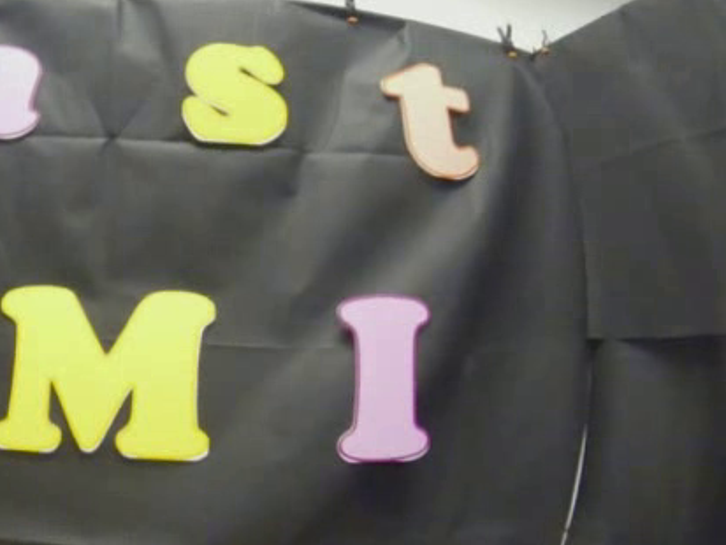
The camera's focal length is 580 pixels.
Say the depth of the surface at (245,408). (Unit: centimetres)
89.7
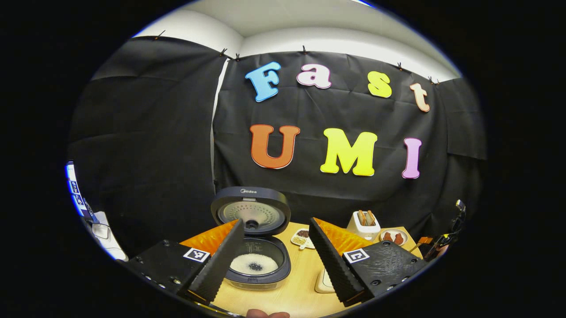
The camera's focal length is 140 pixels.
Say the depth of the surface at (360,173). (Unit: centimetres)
74.7
